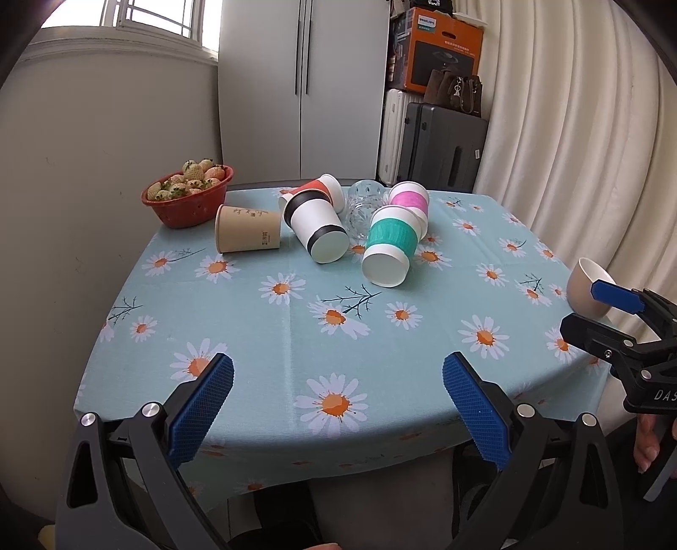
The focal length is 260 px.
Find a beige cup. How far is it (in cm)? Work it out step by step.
Location: (240, 229)
Edge pixels: (247, 250), (248, 208)
Size in the image = √((248 - 247)² + (250 - 208)²) = 42 px
Real size ≈ 5.6 cm
Depth = focal length × real size / size in the image = 260 × 5.6 / 42 = 34.7 cm
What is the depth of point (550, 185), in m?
0.75
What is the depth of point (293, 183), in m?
1.62
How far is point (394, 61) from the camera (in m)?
1.11
